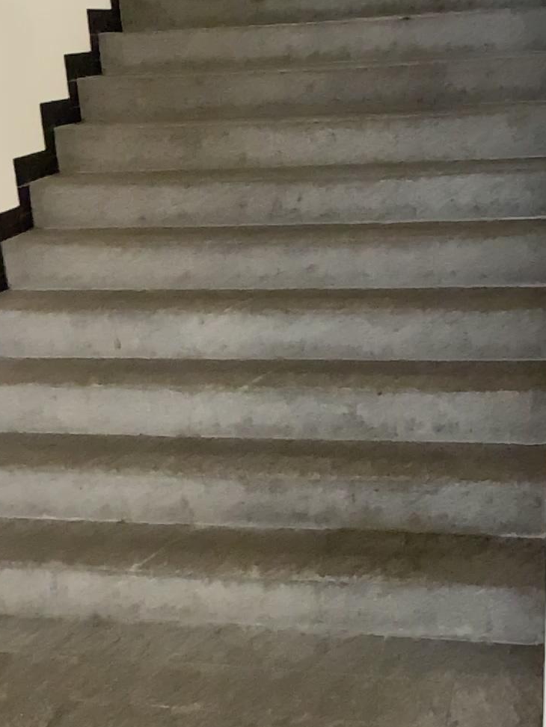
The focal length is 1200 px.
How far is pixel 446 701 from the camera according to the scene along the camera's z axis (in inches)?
105

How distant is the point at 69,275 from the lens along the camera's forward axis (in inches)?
165

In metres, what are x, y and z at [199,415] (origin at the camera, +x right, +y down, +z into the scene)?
(-0.22, 0.16, 3.57)

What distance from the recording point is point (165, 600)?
312 cm

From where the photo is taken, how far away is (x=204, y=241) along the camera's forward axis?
4244 millimetres

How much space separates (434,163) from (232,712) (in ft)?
7.59

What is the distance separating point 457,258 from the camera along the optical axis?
3922 millimetres

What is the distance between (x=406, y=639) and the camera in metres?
2.92

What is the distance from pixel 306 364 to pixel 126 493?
704 millimetres

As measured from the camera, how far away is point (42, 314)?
4.03 m

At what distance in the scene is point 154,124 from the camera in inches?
194

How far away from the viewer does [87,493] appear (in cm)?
339

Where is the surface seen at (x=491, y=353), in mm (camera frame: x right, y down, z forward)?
(645, -27, 3561)

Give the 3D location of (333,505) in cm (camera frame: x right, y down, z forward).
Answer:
(17, 39, 324)
